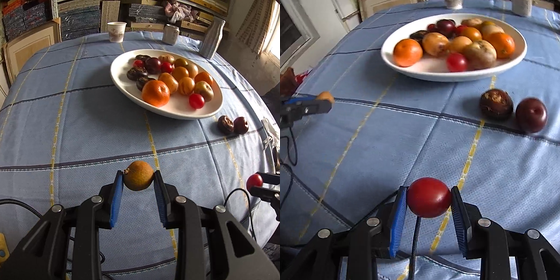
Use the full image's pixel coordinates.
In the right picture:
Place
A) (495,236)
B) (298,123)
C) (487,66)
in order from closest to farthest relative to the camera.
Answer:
(495,236), (487,66), (298,123)

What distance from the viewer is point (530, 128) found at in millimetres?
146

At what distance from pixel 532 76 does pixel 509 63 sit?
69 millimetres

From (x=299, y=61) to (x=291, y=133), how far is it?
1.100m

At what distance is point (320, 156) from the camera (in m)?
0.226

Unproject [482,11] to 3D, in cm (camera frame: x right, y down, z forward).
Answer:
(18.9, -41.4, 38.2)

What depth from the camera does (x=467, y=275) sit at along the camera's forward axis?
0.107 meters

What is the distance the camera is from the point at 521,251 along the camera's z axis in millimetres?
56

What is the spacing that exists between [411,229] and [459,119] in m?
0.136

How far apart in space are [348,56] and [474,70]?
13.61 inches

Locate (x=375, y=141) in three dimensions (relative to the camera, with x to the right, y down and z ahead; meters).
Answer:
(-0.058, 0.001, 0.211)

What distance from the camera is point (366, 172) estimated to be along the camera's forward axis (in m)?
0.191

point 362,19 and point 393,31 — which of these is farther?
point 362,19

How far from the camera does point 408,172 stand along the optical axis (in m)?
0.177

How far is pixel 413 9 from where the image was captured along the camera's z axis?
0.498 metres

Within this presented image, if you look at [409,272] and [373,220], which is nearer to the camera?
[373,220]

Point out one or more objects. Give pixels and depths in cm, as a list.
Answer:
- red cherry tomato (429,197): 10.7 cm
- dark red plum (531,115): 14.2 cm
- dark brown fruit (496,104): 17.0 cm

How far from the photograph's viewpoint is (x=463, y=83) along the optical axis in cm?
22.5
